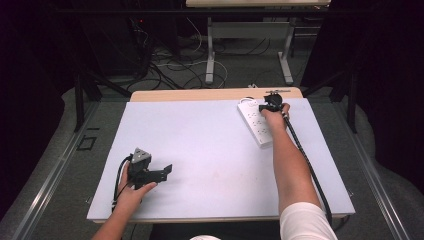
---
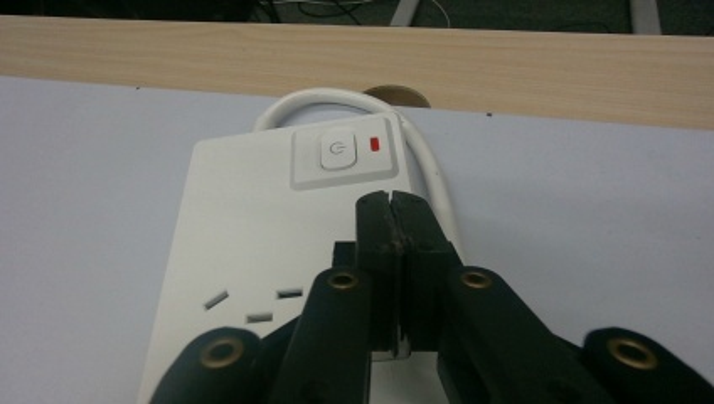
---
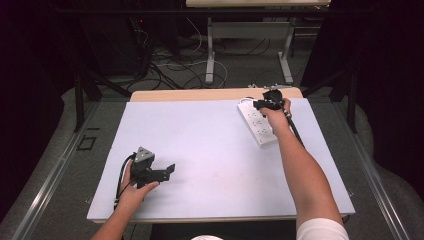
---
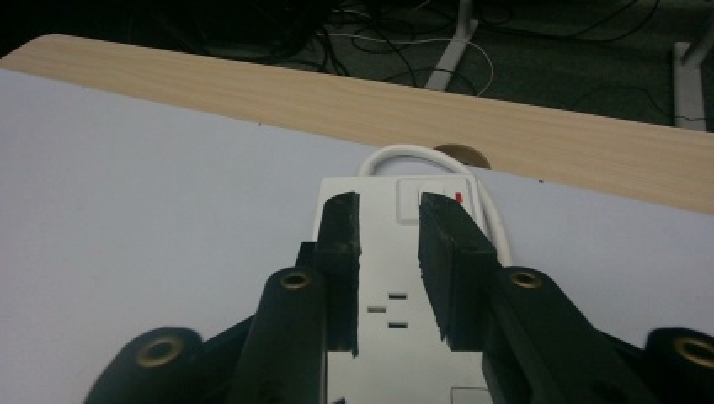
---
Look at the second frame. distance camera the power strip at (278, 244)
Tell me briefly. Relative to the camera, the power strip at (278, 244) sits at a depth of 11.8 cm.
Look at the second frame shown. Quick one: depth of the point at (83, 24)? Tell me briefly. From the lens, the point at (83, 24) is about 31.4 cm away.
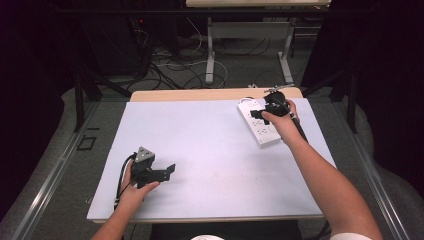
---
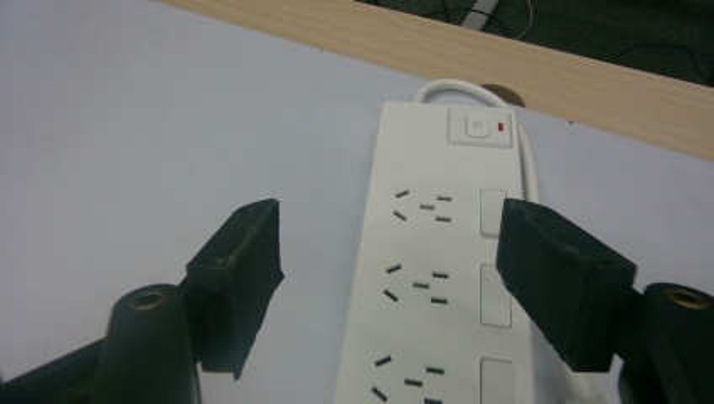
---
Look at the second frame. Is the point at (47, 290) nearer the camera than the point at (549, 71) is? Yep
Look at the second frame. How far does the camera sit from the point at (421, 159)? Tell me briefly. Looking through the camera, the point at (421, 159) is about 14.8 cm away.
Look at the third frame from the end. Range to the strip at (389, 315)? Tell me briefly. The camera sees the strip at (389, 315) at a depth of 15.4 cm.
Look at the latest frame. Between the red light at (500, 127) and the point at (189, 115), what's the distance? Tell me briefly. The straight-line distance between the red light at (500, 127) and the point at (189, 115) is 22.7 cm.
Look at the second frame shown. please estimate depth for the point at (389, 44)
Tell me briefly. The z-distance from the camera to the point at (389, 44) is 24.2 cm.
